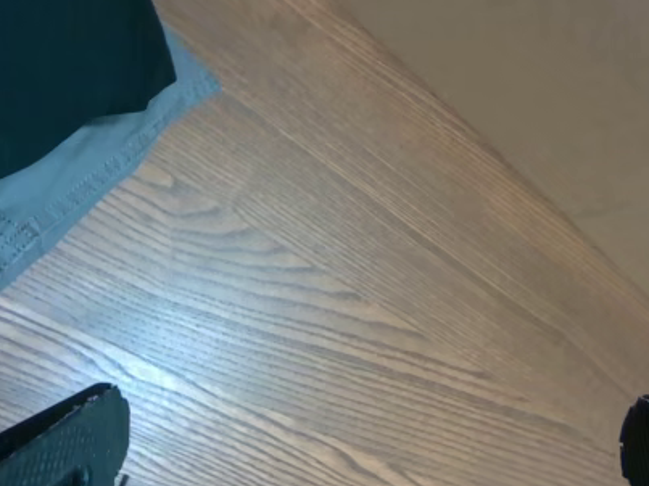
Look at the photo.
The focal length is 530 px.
camera-to-black garment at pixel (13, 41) distance - 21.4 cm.
end effector lateral offset to the black garment - 15.0 cm to the left.
